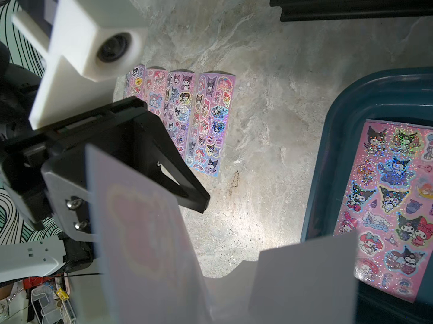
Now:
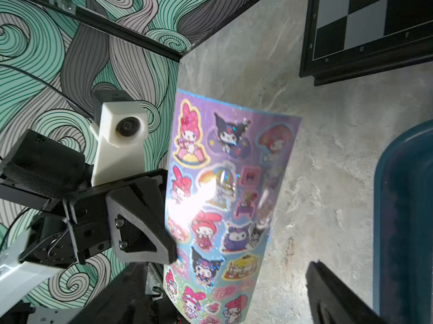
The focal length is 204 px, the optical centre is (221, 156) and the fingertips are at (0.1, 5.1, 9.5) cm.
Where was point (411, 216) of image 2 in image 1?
[339, 154]
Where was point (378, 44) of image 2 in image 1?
out of view
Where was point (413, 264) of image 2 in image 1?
[333, 190]
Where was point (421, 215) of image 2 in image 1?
[347, 153]
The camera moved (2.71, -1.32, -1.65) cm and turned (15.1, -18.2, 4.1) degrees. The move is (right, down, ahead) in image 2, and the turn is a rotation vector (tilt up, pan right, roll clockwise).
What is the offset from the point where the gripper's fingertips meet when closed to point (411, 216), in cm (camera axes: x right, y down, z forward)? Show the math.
In image 1: (339, 154)
Lens distortion: small
With the camera's turn undone = (339, 154) rotated by (-15.1, 18.2, -4.1) degrees = (458, 203)
Parallax in x = 458 - 411 = 47 px
Pixels from centre = 458 - 221 = 237 px
Depth = (focal length * move right - pixels from centre * move ahead) / parallax = (204 * 2.71 - 237 * (-1.65)) / 47 = (552.84 - (-391.05)) / 47 = 943.89 / 47 = 20.1 cm
Right of the camera ≈ 18.8 cm
Down from the camera ≈ 5.6 cm
Offset = (right, down, depth) - fingertips = (18.8, 5.6, 20.1) - (0.1, 5.1, 9.5) = (18.7, 0.5, 10.6) cm
Is that point where the fingertips would close? no
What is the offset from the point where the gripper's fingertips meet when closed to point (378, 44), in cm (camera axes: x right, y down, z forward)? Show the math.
In image 1: out of view, so can't triangulate
Estimated depth ≈ 21.3 cm
Right of the camera ≈ 16.5 cm
Down from the camera ≈ -11.0 cm
Offset = (right, down, depth) - fingertips = (16.5, -11.0, 21.3) - (0.1, 5.1, 9.5) = (16.4, -16.1, 11.8) cm
Is that point where the fingertips would close? no
